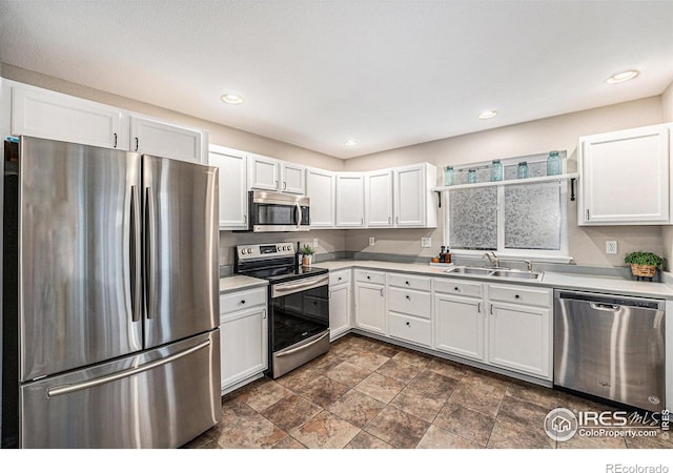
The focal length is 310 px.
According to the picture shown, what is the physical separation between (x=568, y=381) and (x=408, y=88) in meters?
2.65

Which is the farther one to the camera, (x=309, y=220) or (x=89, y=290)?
(x=309, y=220)

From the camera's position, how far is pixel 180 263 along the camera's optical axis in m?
1.90

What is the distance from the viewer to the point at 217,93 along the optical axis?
252cm

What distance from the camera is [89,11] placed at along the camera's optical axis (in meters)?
1.59

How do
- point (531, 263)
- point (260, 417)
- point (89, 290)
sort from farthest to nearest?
point (531, 263)
point (260, 417)
point (89, 290)

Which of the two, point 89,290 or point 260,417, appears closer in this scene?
point 89,290

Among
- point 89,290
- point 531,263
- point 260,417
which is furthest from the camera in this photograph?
point 531,263

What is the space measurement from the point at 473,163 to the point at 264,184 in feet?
7.78

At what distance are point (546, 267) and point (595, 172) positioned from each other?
3.24 feet

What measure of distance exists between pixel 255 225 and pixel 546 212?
294cm

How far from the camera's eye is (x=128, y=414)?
1.69 m

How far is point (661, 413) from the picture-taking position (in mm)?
2131

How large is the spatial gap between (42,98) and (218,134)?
1590 millimetres

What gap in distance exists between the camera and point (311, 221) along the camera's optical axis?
151 inches

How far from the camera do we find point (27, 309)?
56.2 inches

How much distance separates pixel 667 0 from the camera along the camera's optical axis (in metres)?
1.55

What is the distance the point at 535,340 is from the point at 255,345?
94.0 inches

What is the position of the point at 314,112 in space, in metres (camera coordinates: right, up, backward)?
(-0.20, 1.17, -2.96)

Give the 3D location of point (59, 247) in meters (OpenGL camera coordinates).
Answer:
(-1.32, -0.05, -1.49)

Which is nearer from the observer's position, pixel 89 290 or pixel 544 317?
pixel 89 290

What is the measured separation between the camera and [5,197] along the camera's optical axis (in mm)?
1502

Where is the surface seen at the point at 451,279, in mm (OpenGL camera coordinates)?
(1134, -419, -3092)
